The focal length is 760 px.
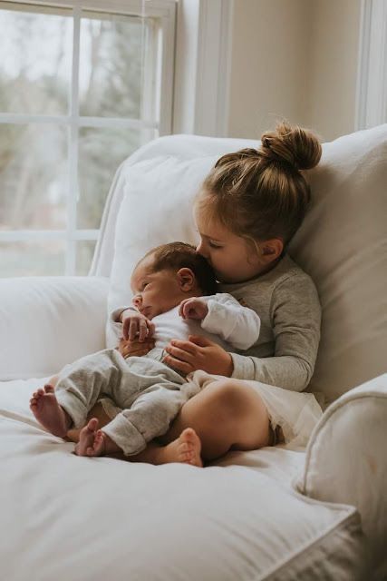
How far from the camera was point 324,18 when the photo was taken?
2.42 meters

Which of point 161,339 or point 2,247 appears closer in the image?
point 161,339

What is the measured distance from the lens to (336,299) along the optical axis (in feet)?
4.63

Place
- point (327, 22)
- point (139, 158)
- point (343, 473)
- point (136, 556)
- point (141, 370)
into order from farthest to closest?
point (327, 22) → point (139, 158) → point (141, 370) → point (343, 473) → point (136, 556)

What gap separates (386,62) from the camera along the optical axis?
6.97 feet

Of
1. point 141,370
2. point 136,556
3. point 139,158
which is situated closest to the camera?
point 136,556

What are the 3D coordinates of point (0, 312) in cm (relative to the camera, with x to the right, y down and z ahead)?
(-43, 5, 169)

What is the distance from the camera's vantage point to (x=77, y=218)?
2611 millimetres

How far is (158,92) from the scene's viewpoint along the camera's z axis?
262 centimetres

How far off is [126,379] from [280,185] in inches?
18.1

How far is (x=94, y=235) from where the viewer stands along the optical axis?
263cm

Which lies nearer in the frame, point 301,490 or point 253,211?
point 301,490

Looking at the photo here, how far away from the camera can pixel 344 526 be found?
3.08 feet

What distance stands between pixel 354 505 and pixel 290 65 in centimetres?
184

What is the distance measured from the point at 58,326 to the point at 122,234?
0.26 m

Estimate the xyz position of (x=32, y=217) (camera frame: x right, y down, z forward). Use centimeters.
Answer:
(-54, -24, 256)

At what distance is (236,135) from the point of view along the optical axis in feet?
8.18

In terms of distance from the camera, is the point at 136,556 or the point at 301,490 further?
the point at 301,490

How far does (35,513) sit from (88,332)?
0.88 m

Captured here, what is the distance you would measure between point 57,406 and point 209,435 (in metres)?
0.25

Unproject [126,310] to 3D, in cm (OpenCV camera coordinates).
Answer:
(-14, 4, 155)

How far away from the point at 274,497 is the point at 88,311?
92cm

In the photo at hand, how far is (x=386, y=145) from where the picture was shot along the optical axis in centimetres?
139
